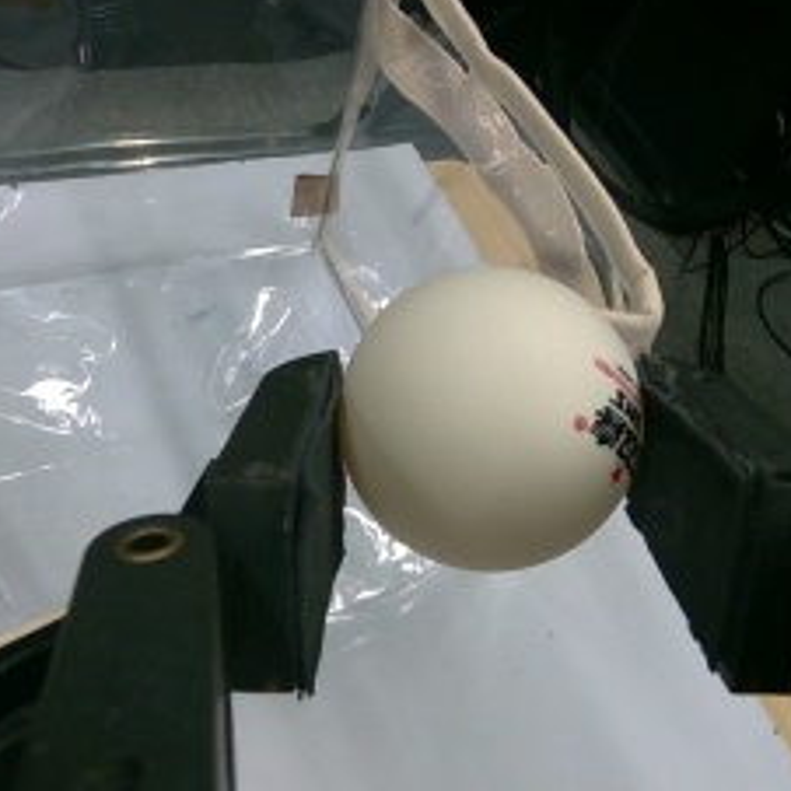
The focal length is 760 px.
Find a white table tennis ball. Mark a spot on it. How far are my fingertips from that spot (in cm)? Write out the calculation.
Where the fingertips would meet: pixel (485, 414), depth ≈ 11.2 cm
White table tennis ball: pixel (491, 421), depth ≈ 7.9 cm
Forward = object depth - fingertip depth = 7.9 - 11.2 = -3.3 cm
Right of the fingertips ≈ -0.2 cm
Down from the fingertips ≈ -0.1 cm
Total distance = √(forward² + right² + down²) = √((-3.3)² + (-0.2)² + (-0.1)²) = 3.3 cm
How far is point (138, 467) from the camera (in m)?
0.334
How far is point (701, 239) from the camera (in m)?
1.634
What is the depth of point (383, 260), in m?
0.447
